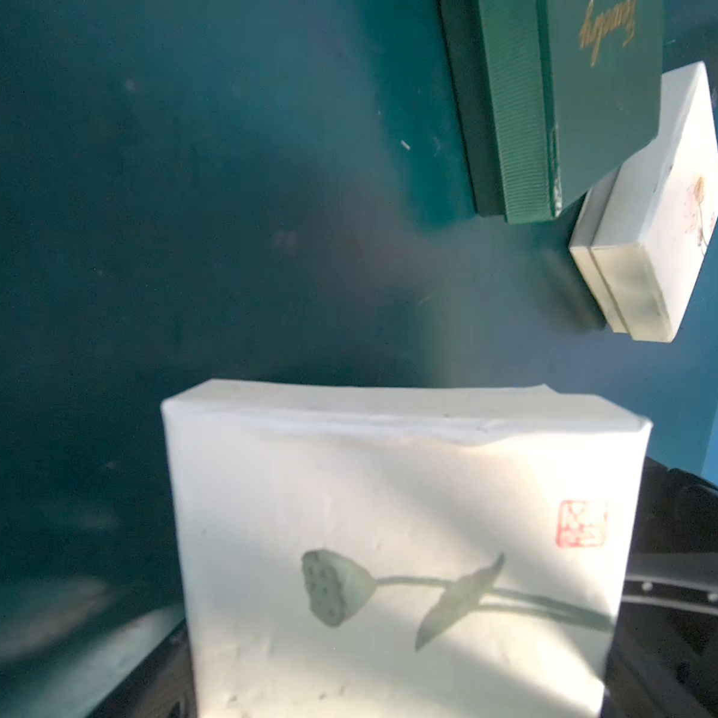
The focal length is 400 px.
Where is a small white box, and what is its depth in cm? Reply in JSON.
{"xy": [403, 529], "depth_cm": 6.8}
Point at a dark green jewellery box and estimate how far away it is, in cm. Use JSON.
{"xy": [555, 66], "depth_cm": 11.0}
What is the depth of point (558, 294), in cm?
20.3
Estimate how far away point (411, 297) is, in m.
0.138
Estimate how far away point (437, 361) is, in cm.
15.3
